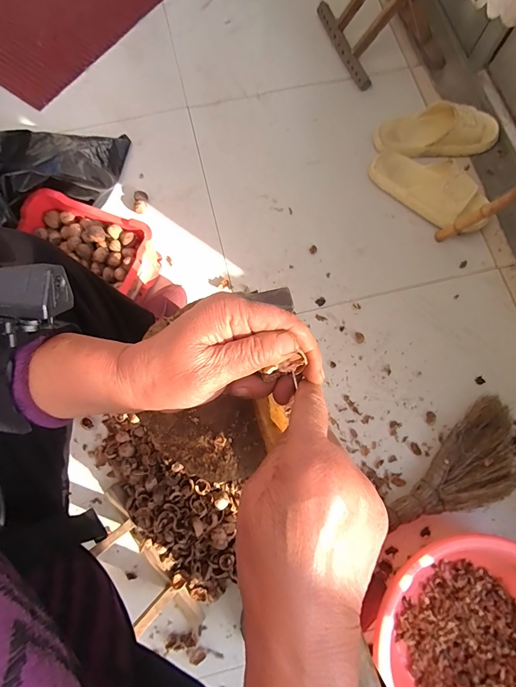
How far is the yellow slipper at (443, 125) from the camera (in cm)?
85.4
